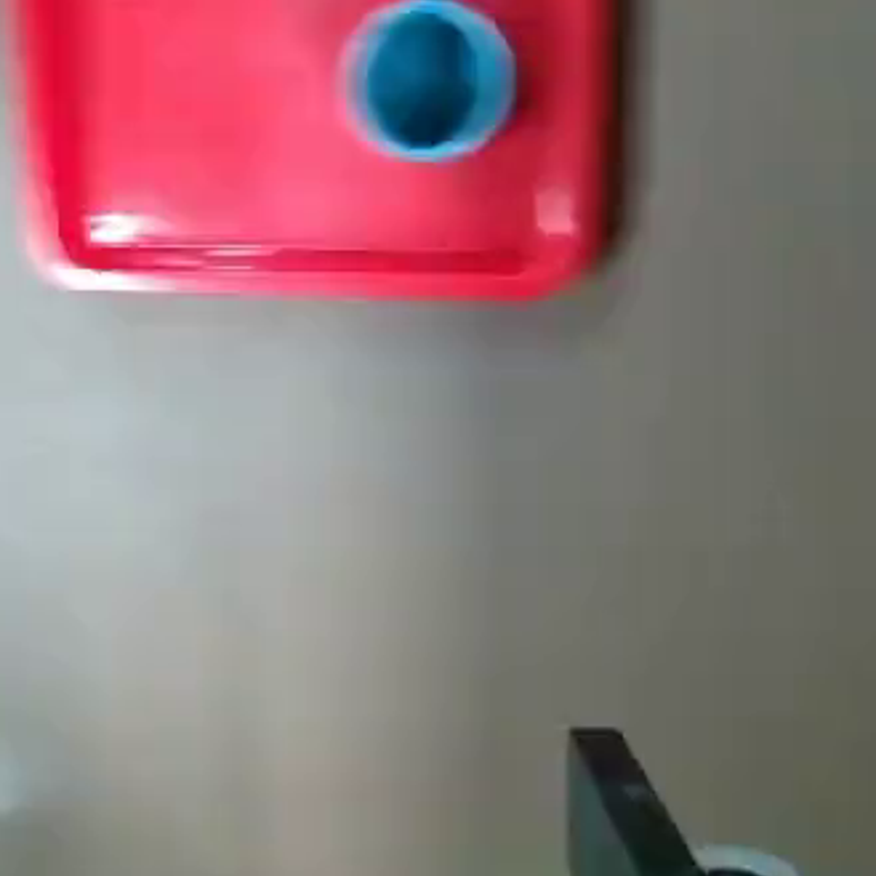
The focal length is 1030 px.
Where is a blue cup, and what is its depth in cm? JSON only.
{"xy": [427, 57], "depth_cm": 54.9}
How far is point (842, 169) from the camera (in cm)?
51.8
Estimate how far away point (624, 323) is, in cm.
56.8
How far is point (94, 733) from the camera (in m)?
0.744
